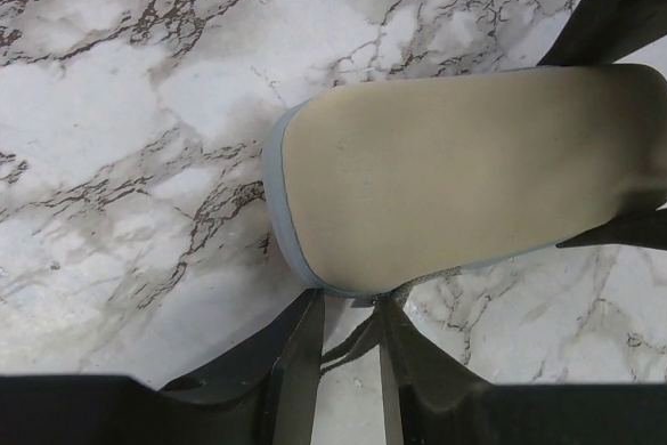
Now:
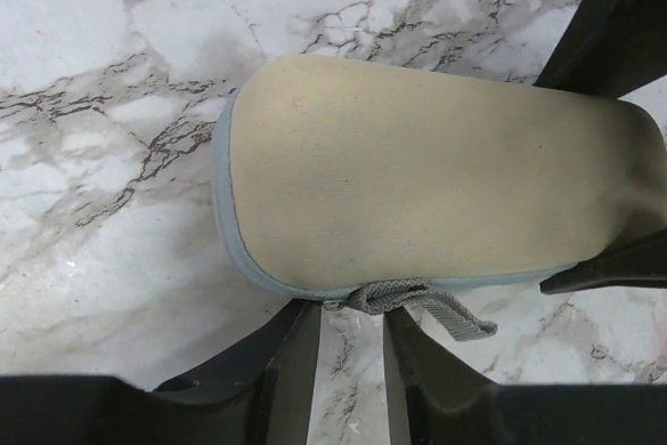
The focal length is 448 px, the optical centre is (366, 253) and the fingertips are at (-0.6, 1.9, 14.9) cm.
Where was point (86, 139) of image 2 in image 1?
[134, 222]
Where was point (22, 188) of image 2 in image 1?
[82, 281]
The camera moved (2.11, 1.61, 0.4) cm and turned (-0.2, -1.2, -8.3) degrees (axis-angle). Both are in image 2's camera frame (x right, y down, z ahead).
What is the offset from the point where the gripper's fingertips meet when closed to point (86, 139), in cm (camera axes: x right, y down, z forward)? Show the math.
Same point in image 1: (134, 222)
Lens distortion: small
With the camera's turn undone = (134, 222) rotated by (0.2, 1.2, 8.3) degrees = (153, 189)
Disparity in x = 153 − 86 = 67 px
Pixels from centre = 153 − 366 = -213 px
Depth = (focal length × move right − pixels from centre × move ahead) / disparity = (448 × 2.11 − (-213) × 0.4) / 67 = (945.28 − (-85.2)) / 67 = 1030.48 / 67 = 15.4 cm
Right of the camera ≈ -9.8 cm
Down from the camera ≈ -3.9 cm
From the fingertips = (right, down, depth) − fingertips = (-9.8, -3.9, 15.4) − (-0.6, 1.9, 14.9) = (-9.2, -5.8, 0.5) cm
Would the fingertips close on that exact spot? no
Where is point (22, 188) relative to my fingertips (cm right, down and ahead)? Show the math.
Same point in image 1: (82, 281)
Lens distortion: small
With the camera's turn undone = (82, 281) rotated by (0.2, 1.2, 8.3) degrees = (94, 239)
Disparity in x = 94 − 22 = 72 px
Pixels from centre = 94 − 366 = -272 px
Depth = (focal length × move right − pixels from centre × move ahead) / disparity = (448 × 2.11 − (-272) × 0.4) / 72 = (945.28 − (-108.8)) / 72 = 1054.08 / 72 = 14.6 cm
Right of the camera ≈ -11.4 cm
Down from the camera ≈ -2.1 cm
From the fingertips = (right, down, depth) − fingertips = (-11.4, -2.1, 14.6) − (-0.6, 1.9, 14.9) = (-10.8, -4.0, -0.3) cm
Would the fingertips close on that exact spot? no
